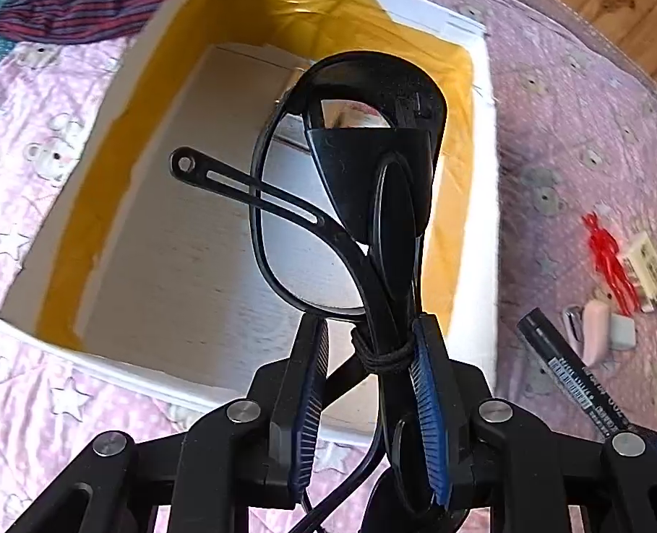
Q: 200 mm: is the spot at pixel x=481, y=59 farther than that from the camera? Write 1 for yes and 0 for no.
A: 1
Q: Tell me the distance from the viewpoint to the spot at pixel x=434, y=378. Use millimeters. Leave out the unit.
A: 89
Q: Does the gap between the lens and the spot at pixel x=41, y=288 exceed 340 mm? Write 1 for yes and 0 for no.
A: 0
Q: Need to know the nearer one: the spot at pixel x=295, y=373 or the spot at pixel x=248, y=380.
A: spot at pixel x=295, y=373
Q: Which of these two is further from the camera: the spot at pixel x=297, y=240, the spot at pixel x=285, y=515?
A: spot at pixel x=297, y=240
